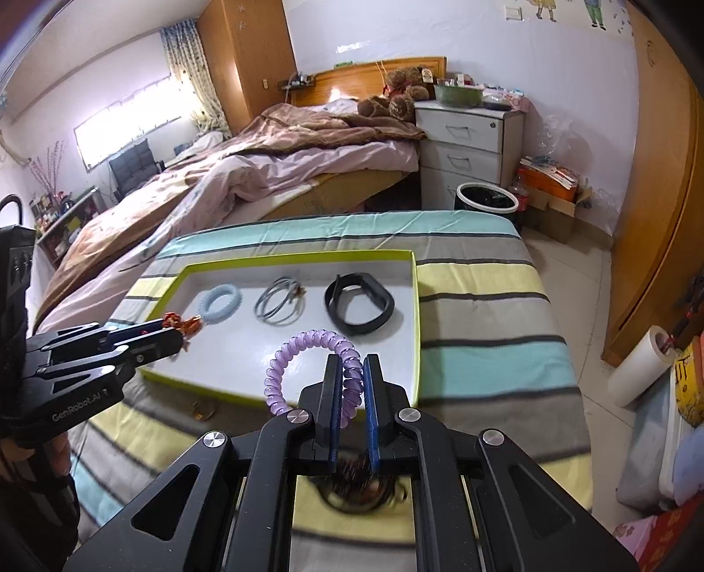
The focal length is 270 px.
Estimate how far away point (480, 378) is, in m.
0.178
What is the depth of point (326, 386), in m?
0.095
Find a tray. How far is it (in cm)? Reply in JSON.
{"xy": [225, 360], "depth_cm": 22.7}
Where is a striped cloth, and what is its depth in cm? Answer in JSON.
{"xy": [495, 356], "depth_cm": 18.8}
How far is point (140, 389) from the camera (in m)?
0.212
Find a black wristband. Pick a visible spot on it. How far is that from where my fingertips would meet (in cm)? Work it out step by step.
Where the fingertips would meet: pixel (352, 370), depth ≈ 12.9 cm
Black wristband: pixel (382, 298), depth ≈ 23.4 cm
Ahead = object depth - fingertip depth = 23.4 - 12.9 = 10.5 cm
Right of the fingertips ≈ 2.7 cm
Down from the fingertips ≈ -3.3 cm
Straight-line distance = √(ahead² + right² + down²) = √(10.5² + 2.7² + (-3.3)²) = 11.3 cm
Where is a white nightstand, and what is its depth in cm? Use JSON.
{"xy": [475, 144], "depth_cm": 86.4}
